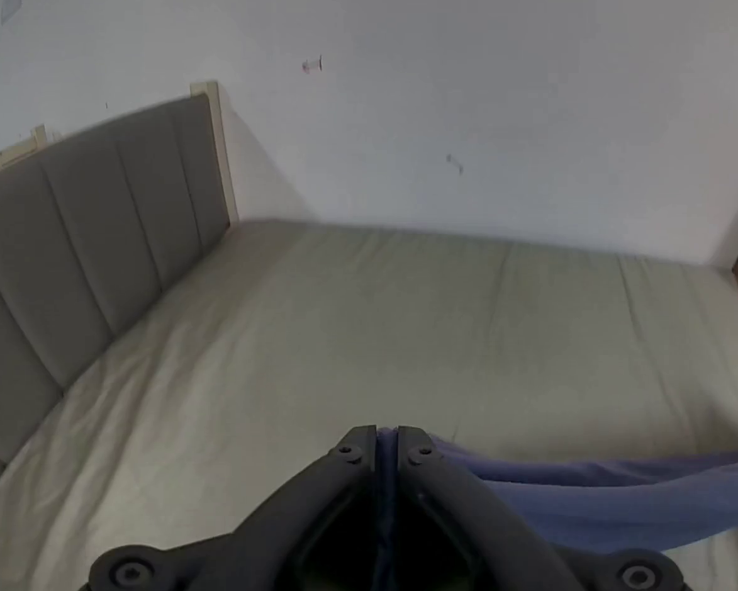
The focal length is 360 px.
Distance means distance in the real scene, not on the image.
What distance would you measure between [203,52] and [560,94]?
859 mm

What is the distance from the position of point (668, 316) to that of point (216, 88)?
3.813 feet

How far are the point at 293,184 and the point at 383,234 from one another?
0.272m

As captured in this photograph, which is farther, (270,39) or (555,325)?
(270,39)

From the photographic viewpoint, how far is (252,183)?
2.943ft

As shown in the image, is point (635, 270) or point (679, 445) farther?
point (635, 270)

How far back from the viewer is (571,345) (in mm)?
513

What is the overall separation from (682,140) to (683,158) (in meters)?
0.048

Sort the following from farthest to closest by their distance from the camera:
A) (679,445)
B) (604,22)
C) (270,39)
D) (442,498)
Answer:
(270,39)
(604,22)
(679,445)
(442,498)

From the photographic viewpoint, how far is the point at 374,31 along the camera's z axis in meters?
0.620

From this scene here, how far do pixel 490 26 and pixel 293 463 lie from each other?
0.835m

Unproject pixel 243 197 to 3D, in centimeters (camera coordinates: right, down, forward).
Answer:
(-35.3, -26.7, 93.0)

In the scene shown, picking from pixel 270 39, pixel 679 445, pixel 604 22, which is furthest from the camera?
pixel 270 39

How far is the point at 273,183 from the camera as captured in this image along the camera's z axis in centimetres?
88.6

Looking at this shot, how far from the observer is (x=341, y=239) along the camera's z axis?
32.37 inches

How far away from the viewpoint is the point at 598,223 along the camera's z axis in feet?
2.480

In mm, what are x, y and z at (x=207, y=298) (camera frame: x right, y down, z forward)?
(-309, 7, 643)

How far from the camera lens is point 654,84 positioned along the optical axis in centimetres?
52.3

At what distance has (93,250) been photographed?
486 mm

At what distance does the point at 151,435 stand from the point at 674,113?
3.825ft

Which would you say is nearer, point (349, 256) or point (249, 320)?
point (249, 320)

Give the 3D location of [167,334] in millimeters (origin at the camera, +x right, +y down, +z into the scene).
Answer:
(-351, 71, 559)

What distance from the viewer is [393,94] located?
0.697 m
